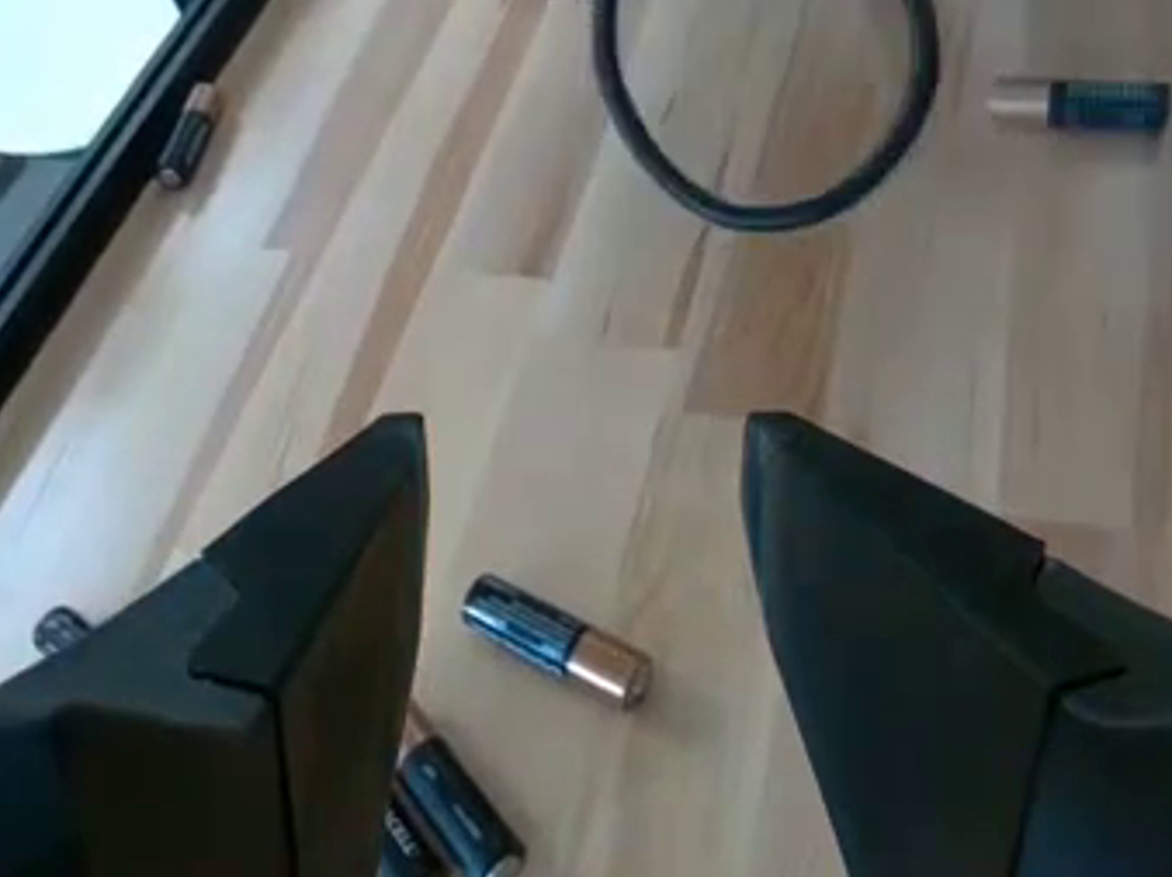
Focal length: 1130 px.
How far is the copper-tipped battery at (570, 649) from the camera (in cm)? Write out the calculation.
Actual size ≈ 5.0 cm
Edge pixels: (466, 596), (645, 688)
Apparent size = sqrt((645 - 466)^2 + (688 - 596)^2) = 201 px
Distance = focal length * actual size / apparent size = 1130 * 5.0 / 201 = 28.1 cm
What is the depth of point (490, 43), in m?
0.451
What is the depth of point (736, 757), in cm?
25.2
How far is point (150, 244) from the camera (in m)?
0.428
